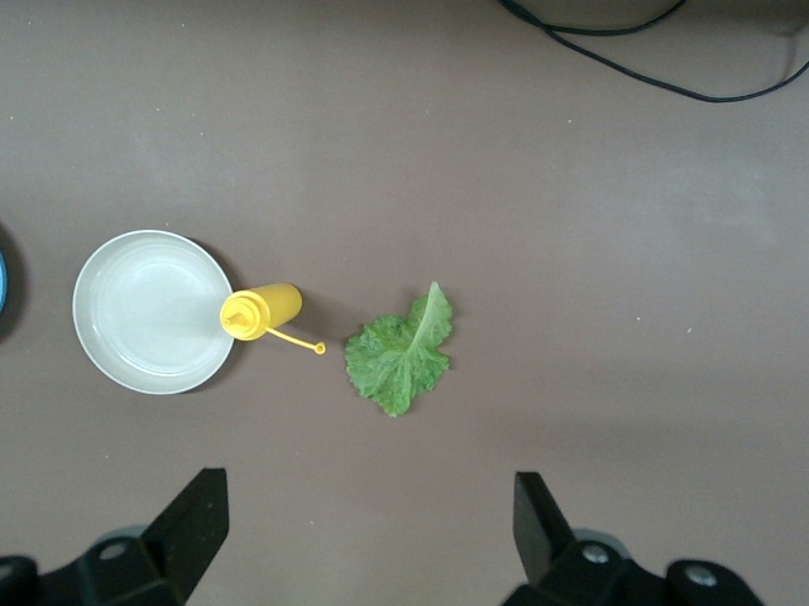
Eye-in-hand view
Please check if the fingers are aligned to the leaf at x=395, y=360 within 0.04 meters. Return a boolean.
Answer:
False
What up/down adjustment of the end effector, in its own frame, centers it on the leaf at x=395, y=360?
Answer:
Down by 0.056 meters
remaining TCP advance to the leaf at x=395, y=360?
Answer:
0.422 meters
